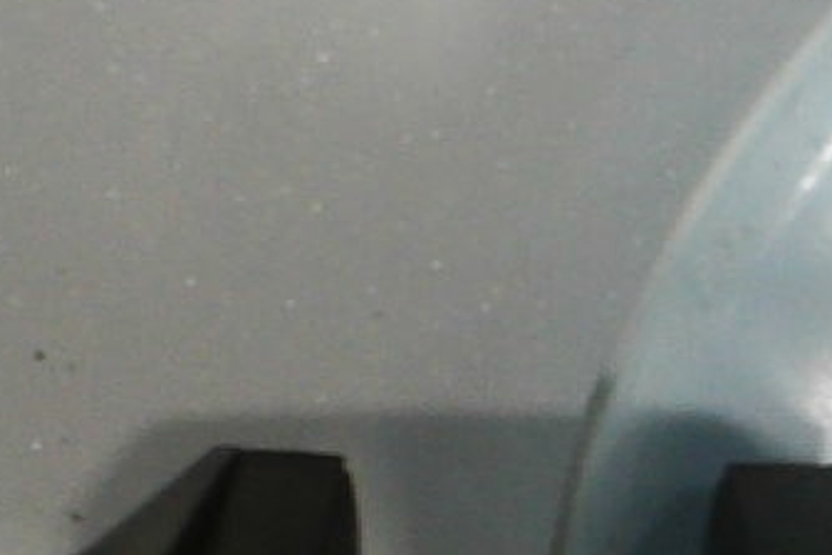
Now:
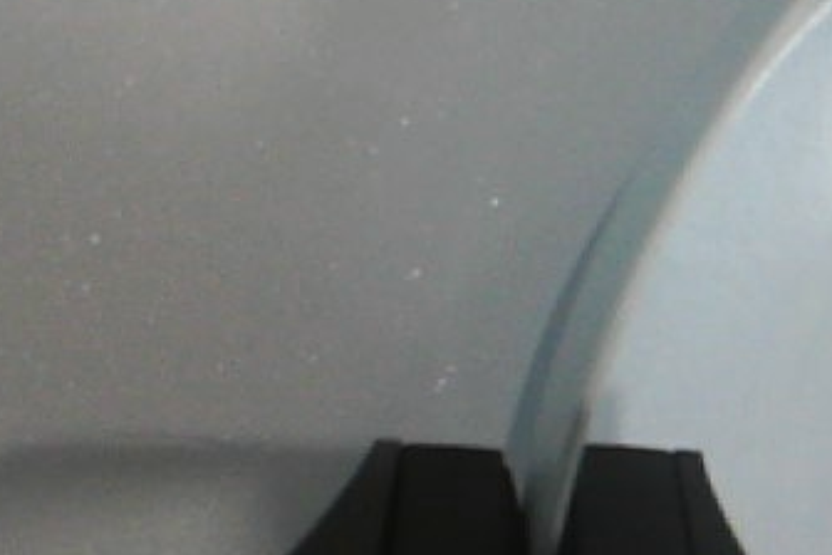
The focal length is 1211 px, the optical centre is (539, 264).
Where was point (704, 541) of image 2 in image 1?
on the gripper
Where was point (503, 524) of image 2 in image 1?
on the gripper
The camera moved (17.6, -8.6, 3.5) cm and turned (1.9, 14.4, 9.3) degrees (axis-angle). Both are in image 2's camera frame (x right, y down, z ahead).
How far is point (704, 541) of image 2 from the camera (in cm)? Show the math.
Match in image 1: it moves with the camera, so can't triangulate
Depth ~ 10.1 cm
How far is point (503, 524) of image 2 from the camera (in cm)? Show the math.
Match in image 1: it moves with the camera, so can't triangulate
Depth ~ 10.3 cm
